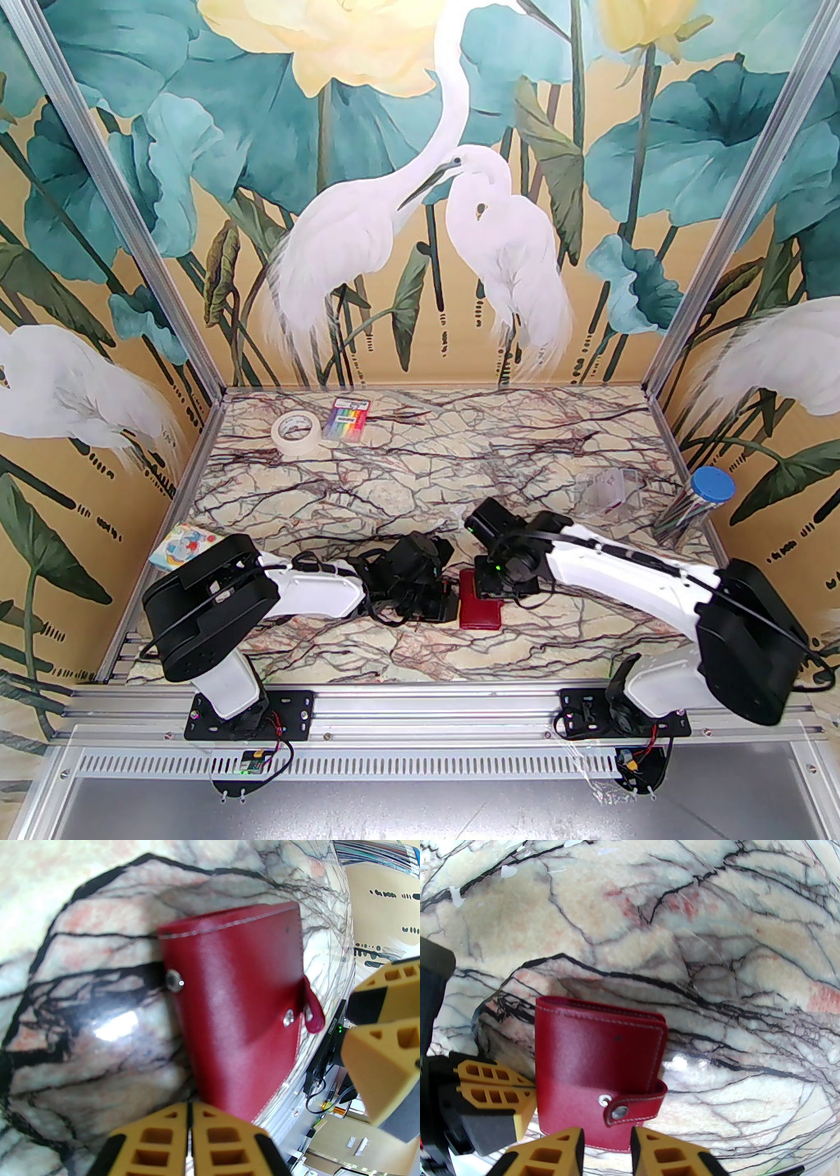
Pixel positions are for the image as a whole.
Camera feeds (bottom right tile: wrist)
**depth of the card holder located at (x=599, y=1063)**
About 11.2 centimeters.

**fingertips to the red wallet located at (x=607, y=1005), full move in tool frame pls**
0.3 centimeters to the left / 3.1 centimeters up / 5.3 centimeters forward.

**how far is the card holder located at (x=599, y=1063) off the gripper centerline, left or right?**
0.8 centimeters to the left.

